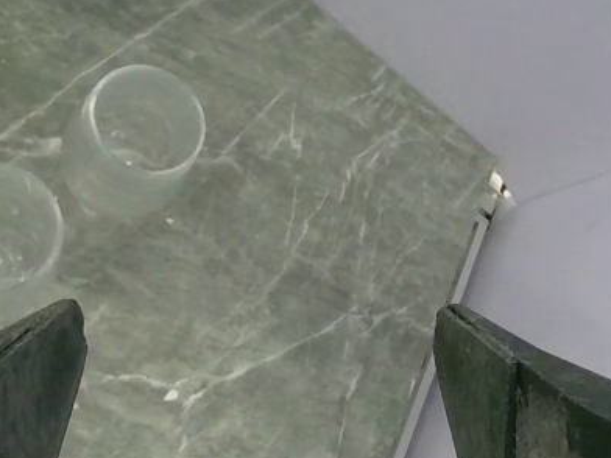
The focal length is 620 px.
Point (183, 173) or point (480, 382), farther from camera? Point (183, 173).
what's the real distance point (45, 359) to point (519, 130) 22.5 inches.
how far away is point (80, 64) from the camera in this shot 18.7 inches.
camera to point (45, 359) longer than camera to point (303, 8)? Reply YES or NO. NO.
Which of point (519, 130) and point (22, 285) is at the front, depth-wise? Point (22, 285).
